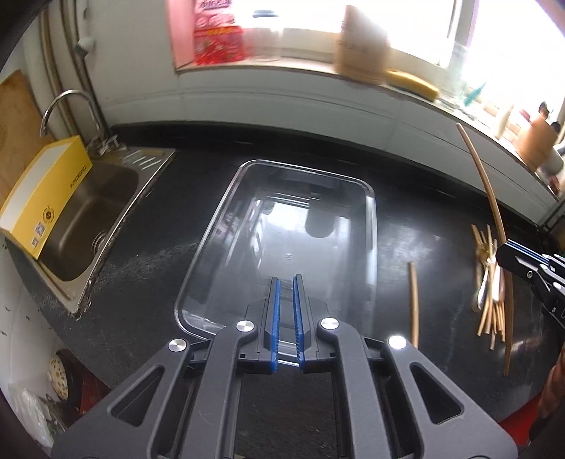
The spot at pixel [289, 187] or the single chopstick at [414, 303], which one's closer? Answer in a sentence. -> Between the single chopstick at [414, 303] and the spot at pixel [289, 187], the one closer to the camera is the single chopstick at [414, 303].
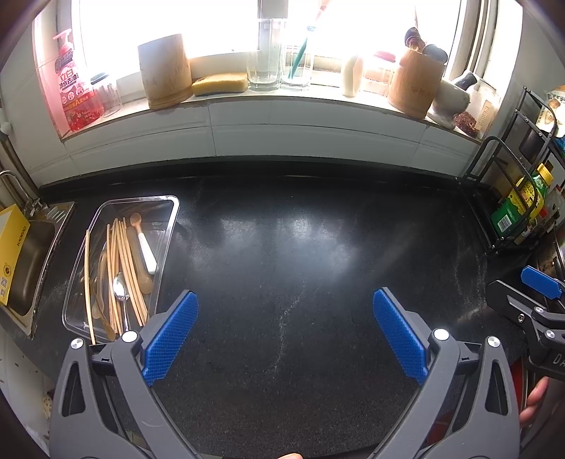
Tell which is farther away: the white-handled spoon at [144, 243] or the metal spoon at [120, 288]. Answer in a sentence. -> Of the two, the white-handled spoon at [144, 243] and the metal spoon at [120, 288], the farther is the white-handled spoon.
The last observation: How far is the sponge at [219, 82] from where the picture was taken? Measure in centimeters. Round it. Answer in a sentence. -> The camera sees the sponge at [219, 82] at a depth of 31cm.
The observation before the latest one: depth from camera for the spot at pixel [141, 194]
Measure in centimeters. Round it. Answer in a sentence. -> The depth of the spot at pixel [141, 194] is 35cm.
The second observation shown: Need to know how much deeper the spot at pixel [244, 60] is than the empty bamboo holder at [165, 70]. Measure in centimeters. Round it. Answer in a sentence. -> The depth gap between the empty bamboo holder at [165, 70] and the farther spot at pixel [244, 60] is 7cm.
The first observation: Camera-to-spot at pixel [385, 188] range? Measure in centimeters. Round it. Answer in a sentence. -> The camera is separated from the spot at pixel [385, 188] by 39cm.
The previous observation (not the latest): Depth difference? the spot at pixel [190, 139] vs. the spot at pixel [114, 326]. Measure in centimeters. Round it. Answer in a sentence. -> The additional distance from the camera to the spot at pixel [190, 139], beyond the spot at pixel [114, 326], is 24cm.
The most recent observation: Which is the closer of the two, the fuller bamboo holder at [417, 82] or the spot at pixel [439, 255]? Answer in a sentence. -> Looking at the fuller bamboo holder at [417, 82] and the spot at pixel [439, 255], what sits nearer the lens is the fuller bamboo holder at [417, 82].
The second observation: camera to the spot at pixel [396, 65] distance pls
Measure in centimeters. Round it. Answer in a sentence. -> The camera sees the spot at pixel [396, 65] at a depth of 30cm.
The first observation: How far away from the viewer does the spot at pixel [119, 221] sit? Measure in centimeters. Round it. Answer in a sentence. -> The camera depth at the spot at pixel [119, 221] is 30cm.
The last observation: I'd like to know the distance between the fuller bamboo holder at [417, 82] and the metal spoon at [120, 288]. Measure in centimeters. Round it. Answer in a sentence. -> The distance separating the fuller bamboo holder at [417, 82] and the metal spoon at [120, 288] is roughly 65cm.
